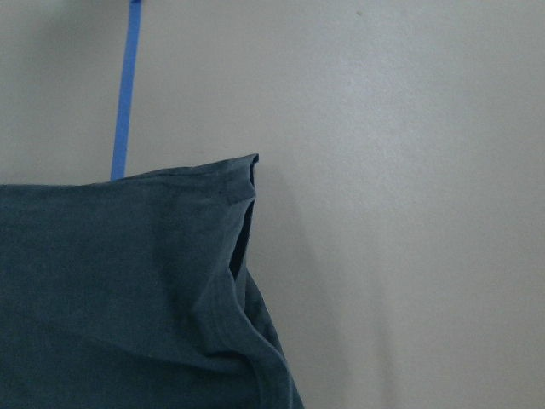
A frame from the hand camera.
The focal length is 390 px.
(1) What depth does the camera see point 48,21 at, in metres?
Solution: I'd estimate 0.33 metres.
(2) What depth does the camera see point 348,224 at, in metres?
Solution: I'd estimate 0.27 metres.
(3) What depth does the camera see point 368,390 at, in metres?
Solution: I'd estimate 0.24 metres.
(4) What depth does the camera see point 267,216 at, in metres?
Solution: I'd estimate 0.27 metres.
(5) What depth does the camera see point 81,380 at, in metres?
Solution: I'd estimate 0.24 metres.
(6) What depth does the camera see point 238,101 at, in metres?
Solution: I'd estimate 0.30 metres.
